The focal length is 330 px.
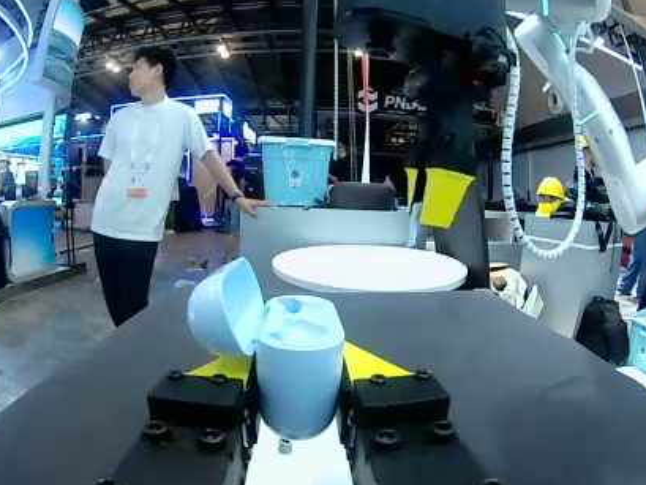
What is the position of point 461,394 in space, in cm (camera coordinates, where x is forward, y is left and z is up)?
(29.9, -14.6, -15.8)

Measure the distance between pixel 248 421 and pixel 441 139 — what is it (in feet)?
0.578

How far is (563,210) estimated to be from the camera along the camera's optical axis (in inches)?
66.44

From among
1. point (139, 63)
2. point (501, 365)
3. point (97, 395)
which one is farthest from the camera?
point (139, 63)

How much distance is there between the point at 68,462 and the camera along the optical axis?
5.80 inches

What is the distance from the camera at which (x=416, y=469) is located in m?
0.057

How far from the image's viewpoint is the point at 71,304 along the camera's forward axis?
2.046 m

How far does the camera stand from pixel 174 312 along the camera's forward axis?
0.498 metres

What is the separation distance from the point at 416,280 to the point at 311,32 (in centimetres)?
262.0

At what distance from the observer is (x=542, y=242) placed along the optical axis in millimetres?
1794

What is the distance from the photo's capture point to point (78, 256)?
10.819 feet

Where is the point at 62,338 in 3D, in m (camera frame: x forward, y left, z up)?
(1.492, 1.548, -0.622)

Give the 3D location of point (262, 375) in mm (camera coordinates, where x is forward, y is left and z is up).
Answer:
(92, 17, -40)

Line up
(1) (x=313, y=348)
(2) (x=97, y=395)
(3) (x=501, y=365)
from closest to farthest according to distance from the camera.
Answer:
(1) (x=313, y=348) → (2) (x=97, y=395) → (3) (x=501, y=365)

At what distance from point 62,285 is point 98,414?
318.7 centimetres

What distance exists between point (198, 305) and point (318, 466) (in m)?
0.179

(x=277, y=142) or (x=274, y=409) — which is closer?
(x=274, y=409)

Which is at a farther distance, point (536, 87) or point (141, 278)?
point (536, 87)

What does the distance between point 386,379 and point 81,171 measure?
637.6cm

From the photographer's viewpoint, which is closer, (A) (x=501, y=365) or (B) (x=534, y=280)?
(A) (x=501, y=365)

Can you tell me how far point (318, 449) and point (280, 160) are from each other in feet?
4.498

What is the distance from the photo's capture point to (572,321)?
1542 millimetres

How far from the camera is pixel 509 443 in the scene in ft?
0.687
